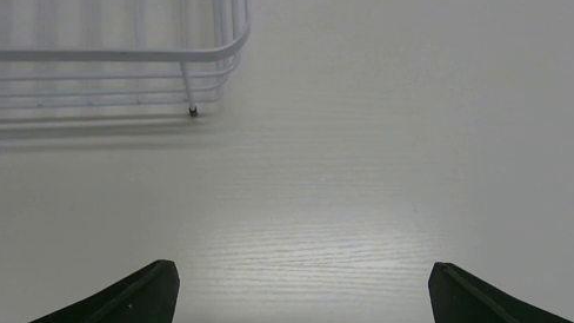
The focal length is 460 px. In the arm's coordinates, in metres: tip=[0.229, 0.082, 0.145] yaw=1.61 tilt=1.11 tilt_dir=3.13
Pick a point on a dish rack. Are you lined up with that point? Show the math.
Dish rack: pixel (57, 18)
Going straight down, the gripper lands at: (274, 300)
Offset right in the image ≈ -0.156 m
Offset up in the image ≈ 0.193 m
Image right, in the arm's axes = (cos(yaw), sin(yaw)) = (cos(1.61), sin(1.61)) = (-0.039, 0.999)
Image up, in the arm's axes = (-sin(yaw), cos(yaw)) = (-0.999, -0.039)
Move = offset right * image right + offset up * image up = -0.156 * (-0.039, 0.999) + 0.193 * (-0.999, -0.039) = (-0.187, -0.163) m
Target = tip + move = (0.229, 0.082) + (-0.187, -0.163) = (0.042, -0.081) m
Distance to move = sqrt((-0.187)^2 + (-0.163)^2) = 0.248 m
Lined up (within 0.02 m)? 0.248 >= 0.02, so no
